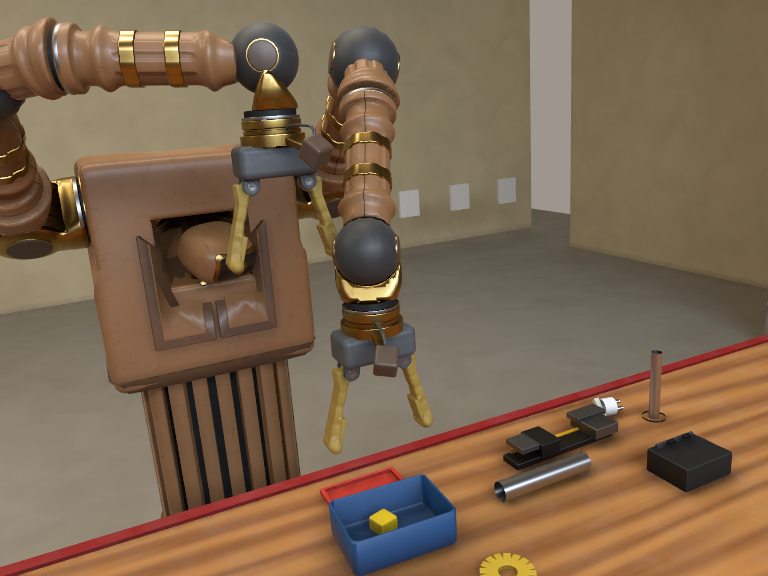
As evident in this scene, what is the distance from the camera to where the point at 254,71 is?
0.63 metres

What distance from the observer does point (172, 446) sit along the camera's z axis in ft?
3.40

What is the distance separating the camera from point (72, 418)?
3068mm

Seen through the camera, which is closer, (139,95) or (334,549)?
(334,549)

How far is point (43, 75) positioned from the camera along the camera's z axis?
0.61 metres

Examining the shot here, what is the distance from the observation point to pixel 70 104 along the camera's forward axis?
4.99 metres

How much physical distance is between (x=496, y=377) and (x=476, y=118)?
161.17 inches

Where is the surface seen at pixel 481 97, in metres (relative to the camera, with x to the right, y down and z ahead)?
(1.022, -1.998, 6.564)

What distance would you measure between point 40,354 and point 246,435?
3571 millimetres

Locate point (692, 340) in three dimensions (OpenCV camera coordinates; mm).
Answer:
(1719, 292, 3487)

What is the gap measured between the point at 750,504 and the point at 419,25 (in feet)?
19.83

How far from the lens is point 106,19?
4.97 meters

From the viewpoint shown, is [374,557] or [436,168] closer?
[374,557]

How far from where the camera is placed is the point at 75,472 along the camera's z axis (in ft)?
8.41

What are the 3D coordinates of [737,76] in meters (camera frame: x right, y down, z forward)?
(2.400, -1.436, 4.250)

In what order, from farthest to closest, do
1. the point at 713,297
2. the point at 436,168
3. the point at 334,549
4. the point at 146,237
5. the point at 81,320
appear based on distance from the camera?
1. the point at 436,168
2. the point at 81,320
3. the point at 713,297
4. the point at 146,237
5. the point at 334,549

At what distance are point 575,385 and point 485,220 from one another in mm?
4063

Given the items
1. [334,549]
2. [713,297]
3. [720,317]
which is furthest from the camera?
[713,297]

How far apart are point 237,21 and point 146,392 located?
5.09m

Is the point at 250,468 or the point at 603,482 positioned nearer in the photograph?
the point at 603,482

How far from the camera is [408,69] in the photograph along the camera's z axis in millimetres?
6152

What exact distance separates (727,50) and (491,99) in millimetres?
2659

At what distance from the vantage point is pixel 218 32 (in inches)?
210.46
